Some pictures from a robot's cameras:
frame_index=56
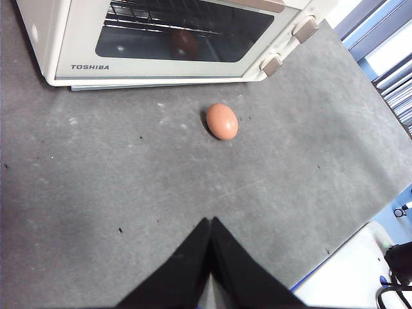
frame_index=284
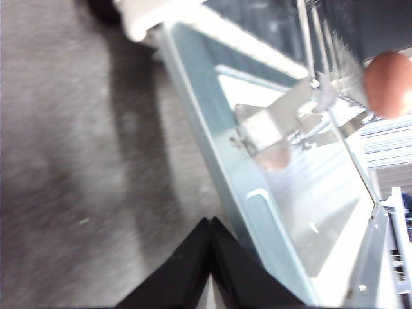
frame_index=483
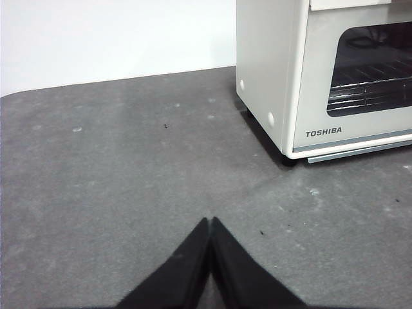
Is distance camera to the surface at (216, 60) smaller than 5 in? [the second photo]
No
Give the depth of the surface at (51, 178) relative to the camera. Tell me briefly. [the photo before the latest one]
About 4.6 in.
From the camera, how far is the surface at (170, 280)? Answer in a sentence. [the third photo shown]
I'd estimate 3.0 in.
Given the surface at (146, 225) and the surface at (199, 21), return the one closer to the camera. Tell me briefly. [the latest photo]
Going with the surface at (146, 225).
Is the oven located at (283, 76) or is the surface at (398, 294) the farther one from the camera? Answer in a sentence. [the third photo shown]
It's the oven located at (283, 76).
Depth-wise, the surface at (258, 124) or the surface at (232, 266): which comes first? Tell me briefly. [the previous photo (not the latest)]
The surface at (232, 266), I think.
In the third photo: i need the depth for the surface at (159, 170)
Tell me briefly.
14.5 in.
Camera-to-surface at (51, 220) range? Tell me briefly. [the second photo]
4.5 in, roughly.
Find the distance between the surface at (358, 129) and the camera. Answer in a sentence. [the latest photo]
I'd estimate 12.9 in.
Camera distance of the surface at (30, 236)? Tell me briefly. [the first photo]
Roughly 10.4 in from the viewpoint.
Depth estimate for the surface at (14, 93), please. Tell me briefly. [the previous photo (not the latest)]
About 4.4 in.
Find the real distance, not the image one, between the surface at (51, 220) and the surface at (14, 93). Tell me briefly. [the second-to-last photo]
Approximately 2.0 in.
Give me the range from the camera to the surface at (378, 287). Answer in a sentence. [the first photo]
The depth is 18.7 in.
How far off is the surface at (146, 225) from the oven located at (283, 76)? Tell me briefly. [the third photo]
About 8.0 in apart.
